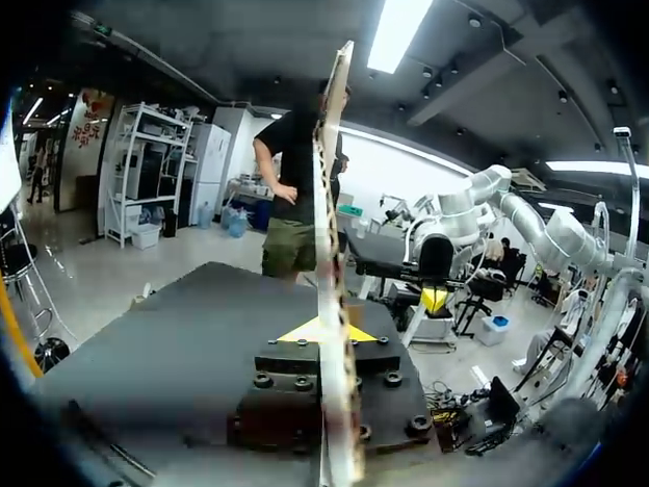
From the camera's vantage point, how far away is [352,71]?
9.475 feet

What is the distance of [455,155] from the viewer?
14.121 ft

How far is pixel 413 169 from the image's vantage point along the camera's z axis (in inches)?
186.96

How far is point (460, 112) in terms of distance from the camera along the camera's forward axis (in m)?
3.105

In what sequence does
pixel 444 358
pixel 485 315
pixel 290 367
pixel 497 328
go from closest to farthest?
pixel 290 367 < pixel 444 358 < pixel 497 328 < pixel 485 315

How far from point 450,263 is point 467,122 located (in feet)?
15.545

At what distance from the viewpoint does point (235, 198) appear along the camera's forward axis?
4.428 m

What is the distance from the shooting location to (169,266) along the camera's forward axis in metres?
1.993

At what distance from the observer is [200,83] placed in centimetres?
319.0

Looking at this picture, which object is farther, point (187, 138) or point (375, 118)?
point (375, 118)

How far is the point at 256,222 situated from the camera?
4.411 metres

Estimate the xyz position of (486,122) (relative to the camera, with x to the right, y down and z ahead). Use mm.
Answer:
(3165, -2364, 2935)

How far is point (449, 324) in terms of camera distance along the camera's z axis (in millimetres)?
1691

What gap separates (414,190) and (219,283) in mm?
5055

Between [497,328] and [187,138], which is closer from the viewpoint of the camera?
[497,328]

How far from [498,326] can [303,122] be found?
2.786 metres

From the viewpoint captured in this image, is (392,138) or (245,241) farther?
(392,138)

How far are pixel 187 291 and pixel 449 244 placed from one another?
65.6 cm

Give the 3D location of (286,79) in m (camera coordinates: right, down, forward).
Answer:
(-0.793, -3.333, 3.522)

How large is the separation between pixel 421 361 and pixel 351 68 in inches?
163.02

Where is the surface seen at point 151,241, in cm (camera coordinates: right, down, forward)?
(-230.5, -0.6, 225.8)

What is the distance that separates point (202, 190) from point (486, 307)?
5205 mm

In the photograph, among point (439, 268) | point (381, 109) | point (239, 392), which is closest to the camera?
point (239, 392)
